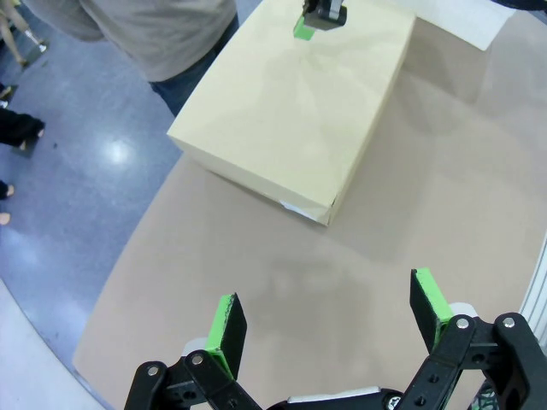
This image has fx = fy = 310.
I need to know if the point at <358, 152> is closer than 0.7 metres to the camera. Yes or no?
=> Yes
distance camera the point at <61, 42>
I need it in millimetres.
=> 1999 millimetres
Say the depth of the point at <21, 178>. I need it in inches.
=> 67.8 inches
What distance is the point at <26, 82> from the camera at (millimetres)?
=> 1976 millimetres
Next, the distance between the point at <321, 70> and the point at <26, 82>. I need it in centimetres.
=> 297.7 centimetres
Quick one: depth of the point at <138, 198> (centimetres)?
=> 151.9 centimetres
